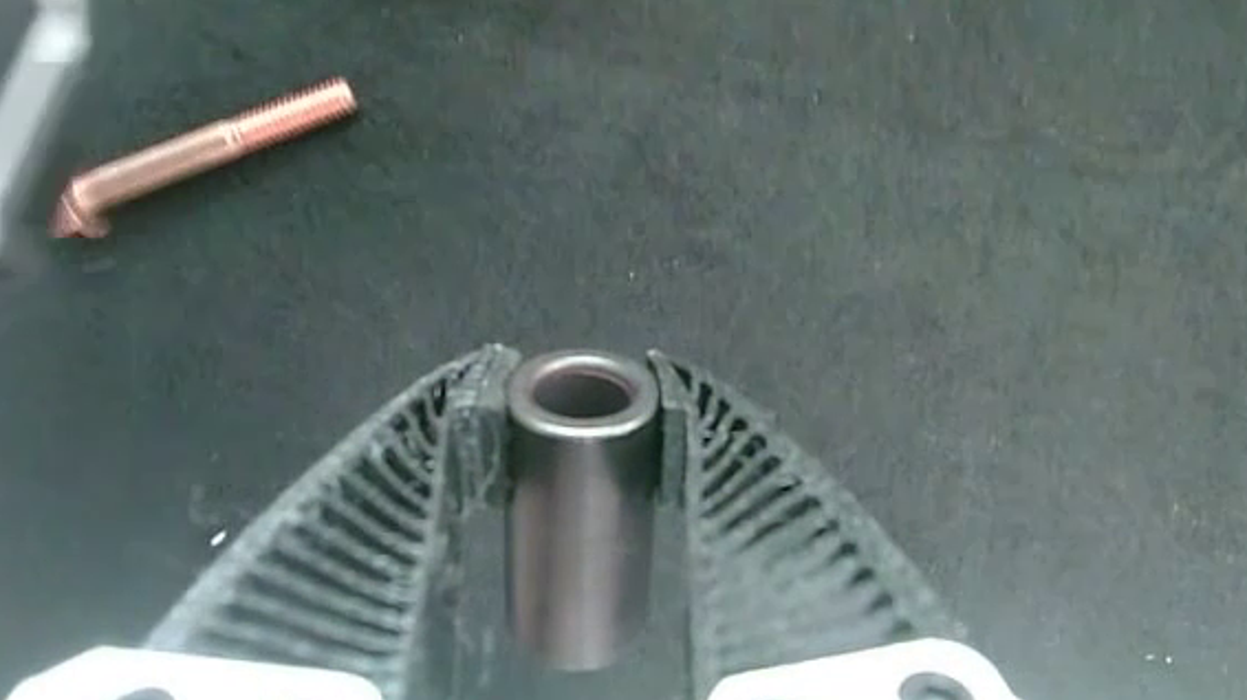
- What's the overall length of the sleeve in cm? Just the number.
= 4.3
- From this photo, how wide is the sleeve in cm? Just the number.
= 1.8
